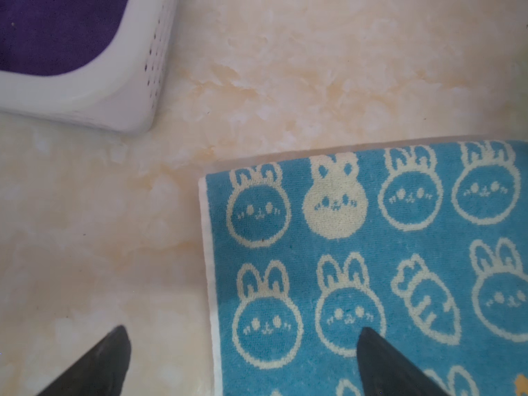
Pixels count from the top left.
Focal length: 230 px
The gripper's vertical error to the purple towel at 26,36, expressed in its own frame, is 11.6cm up.
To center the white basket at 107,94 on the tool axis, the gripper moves 5.1cm left and 8.4cm up.
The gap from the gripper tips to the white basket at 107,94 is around 10.6cm.
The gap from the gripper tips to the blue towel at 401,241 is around 14.7cm.
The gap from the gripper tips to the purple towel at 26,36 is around 23.8cm.
